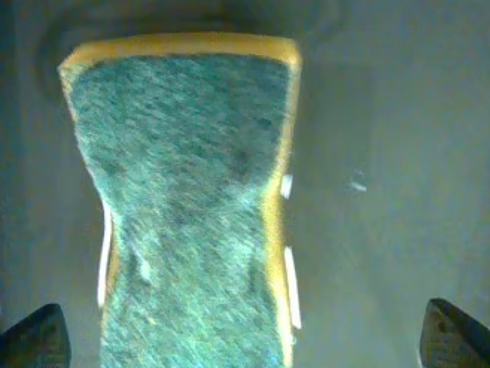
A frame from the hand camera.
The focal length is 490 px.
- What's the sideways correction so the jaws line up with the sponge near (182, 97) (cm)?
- 1.4 cm left
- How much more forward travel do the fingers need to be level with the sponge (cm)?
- approximately 3.2 cm
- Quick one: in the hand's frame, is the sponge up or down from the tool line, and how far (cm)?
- 3.7 cm up
